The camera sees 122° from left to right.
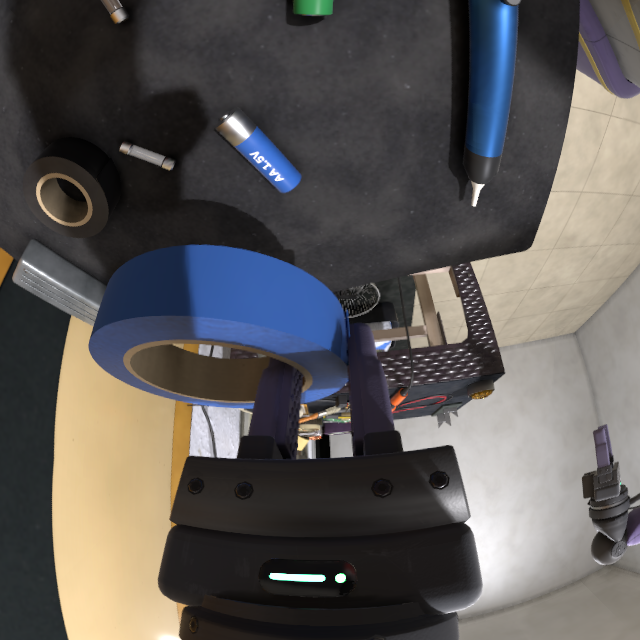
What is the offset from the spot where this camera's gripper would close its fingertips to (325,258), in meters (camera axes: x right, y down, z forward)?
(0.002, -0.052, 0.077)

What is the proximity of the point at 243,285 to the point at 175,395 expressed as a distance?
9.9cm

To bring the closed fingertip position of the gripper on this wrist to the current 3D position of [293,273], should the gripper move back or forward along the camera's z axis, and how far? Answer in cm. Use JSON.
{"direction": "back", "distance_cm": 3.5}

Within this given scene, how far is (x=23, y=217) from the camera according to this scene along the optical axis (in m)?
0.131

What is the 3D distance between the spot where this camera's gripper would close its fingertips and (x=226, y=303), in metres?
0.060

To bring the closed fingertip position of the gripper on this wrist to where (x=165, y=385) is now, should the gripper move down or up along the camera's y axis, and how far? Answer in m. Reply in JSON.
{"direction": "down", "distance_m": 0.024}

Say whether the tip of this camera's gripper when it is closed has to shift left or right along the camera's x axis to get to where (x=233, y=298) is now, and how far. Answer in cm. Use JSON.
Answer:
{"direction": "left", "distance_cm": 2.5}

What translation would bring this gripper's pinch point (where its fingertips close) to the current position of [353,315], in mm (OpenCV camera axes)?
(180, -34, 1488)

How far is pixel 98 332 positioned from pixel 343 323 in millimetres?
90

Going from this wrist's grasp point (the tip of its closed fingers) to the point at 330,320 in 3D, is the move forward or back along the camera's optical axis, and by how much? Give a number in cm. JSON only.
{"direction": "back", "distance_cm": 2.7}

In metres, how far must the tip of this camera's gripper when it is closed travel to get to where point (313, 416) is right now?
0.521

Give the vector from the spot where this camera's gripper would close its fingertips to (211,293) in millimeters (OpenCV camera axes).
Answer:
(-31, -16, -52)

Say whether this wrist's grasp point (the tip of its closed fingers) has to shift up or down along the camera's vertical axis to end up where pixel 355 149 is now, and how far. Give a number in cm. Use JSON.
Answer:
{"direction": "up", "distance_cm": 9.4}

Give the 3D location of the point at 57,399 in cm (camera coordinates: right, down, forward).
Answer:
(-30.8, 9.3, 24.7)

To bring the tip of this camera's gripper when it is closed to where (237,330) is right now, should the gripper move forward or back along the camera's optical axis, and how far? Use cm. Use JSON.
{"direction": "back", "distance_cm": 4.9}

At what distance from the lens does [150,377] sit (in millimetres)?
127

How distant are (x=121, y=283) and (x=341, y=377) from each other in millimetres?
90

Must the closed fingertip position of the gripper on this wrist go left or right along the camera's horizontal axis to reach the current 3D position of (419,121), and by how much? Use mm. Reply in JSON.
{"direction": "right", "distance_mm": 46}

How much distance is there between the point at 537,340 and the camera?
7.628 ft

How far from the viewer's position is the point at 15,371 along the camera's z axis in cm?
19.7
